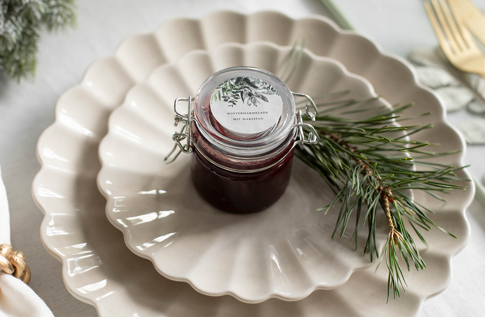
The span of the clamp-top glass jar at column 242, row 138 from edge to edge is 8.3 centimeters.
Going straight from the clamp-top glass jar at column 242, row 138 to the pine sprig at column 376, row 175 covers 9.0 centimeters.
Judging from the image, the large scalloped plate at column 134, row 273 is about 28.0 centimeters long.
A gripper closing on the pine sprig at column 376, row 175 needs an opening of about 9.5 centimeters.
